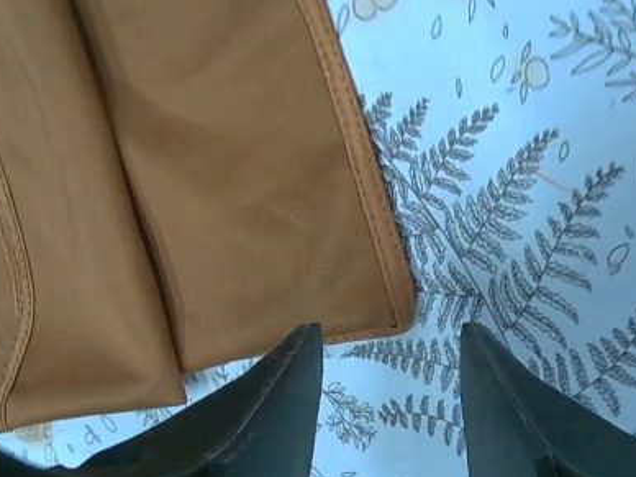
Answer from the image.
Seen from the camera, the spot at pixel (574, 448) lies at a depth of 3 inches.
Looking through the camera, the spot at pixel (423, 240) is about 8 inches away.
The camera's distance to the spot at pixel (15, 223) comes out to 10 inches.
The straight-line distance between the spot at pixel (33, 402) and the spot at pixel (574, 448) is 9 inches.
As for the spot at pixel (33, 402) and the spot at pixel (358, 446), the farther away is the spot at pixel (33, 402).
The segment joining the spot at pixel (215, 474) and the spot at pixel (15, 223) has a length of 9 inches.
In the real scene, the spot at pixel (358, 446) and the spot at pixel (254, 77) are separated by 5 inches, point to point.
